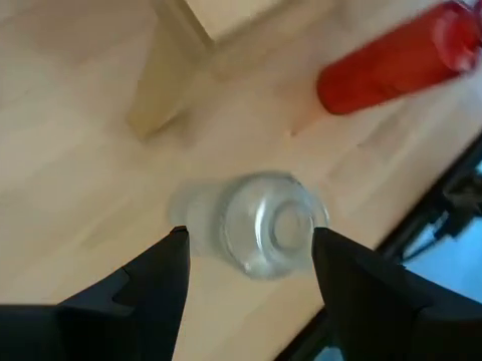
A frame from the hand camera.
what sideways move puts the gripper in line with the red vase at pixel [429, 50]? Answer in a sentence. Taken left-right from the claw, the red vase at pixel [429, 50] is located 123 mm right.
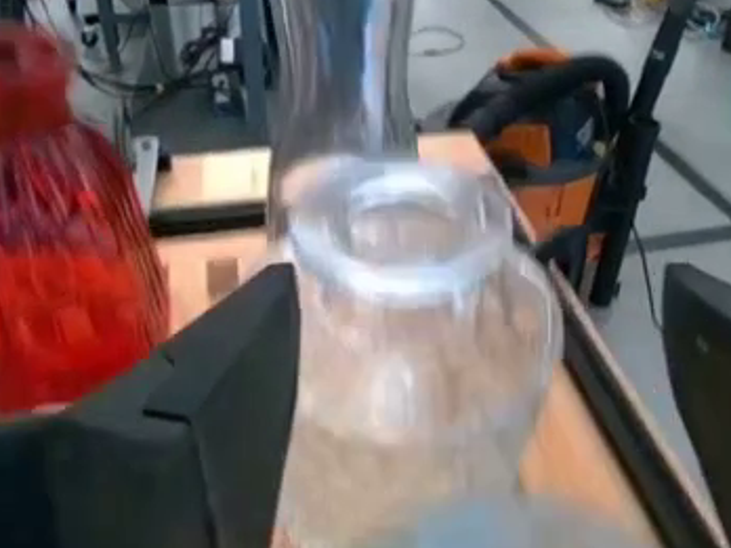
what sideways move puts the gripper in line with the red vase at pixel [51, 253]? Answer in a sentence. Taken left-right from the claw, the red vase at pixel [51, 253] is located 114 mm left.
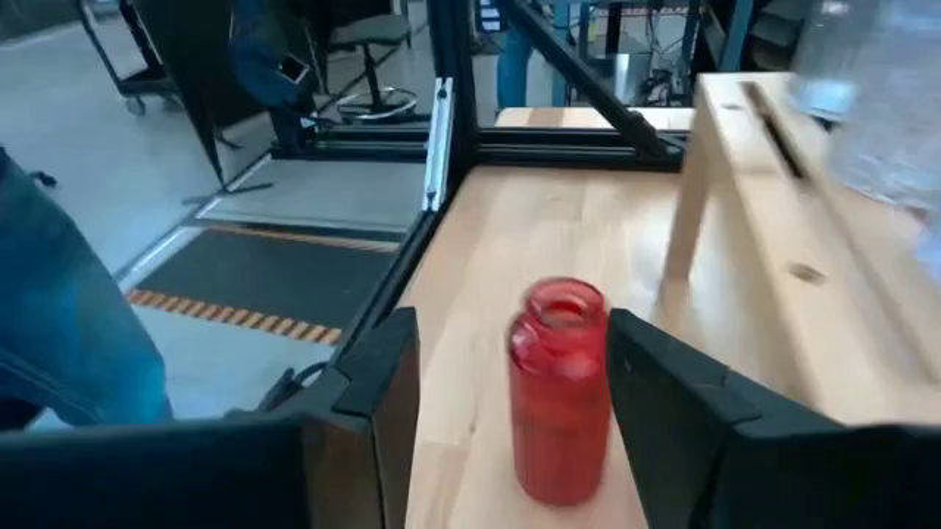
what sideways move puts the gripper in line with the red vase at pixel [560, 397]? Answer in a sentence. Taken left-right from the claw, the red vase at pixel [560, 397] is located 30 mm right.
